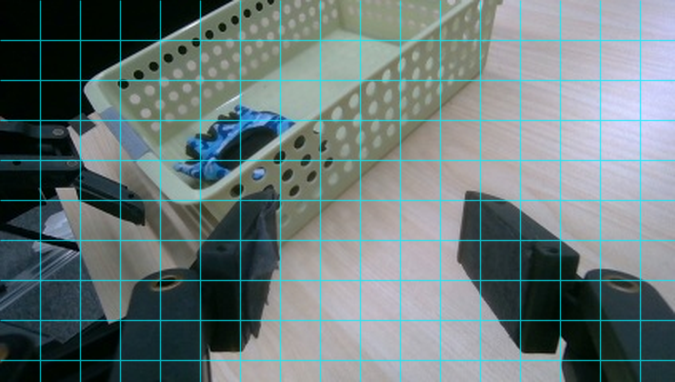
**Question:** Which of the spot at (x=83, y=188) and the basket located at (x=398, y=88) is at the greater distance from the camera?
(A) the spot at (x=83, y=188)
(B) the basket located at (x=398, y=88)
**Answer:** B

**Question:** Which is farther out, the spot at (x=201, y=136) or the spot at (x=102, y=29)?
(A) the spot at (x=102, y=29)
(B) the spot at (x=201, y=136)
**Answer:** A

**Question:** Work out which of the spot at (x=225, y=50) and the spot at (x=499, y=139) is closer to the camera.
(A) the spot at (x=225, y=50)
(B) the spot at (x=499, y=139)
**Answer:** B

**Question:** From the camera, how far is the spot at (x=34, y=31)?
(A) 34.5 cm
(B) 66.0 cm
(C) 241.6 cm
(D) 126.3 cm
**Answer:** B

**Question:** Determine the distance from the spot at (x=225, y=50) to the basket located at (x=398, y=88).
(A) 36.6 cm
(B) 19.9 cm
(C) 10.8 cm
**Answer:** B

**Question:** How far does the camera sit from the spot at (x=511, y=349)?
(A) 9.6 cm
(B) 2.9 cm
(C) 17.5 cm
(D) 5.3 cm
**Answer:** C

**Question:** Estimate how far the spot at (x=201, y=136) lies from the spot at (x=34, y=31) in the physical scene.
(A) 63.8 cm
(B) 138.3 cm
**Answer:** A

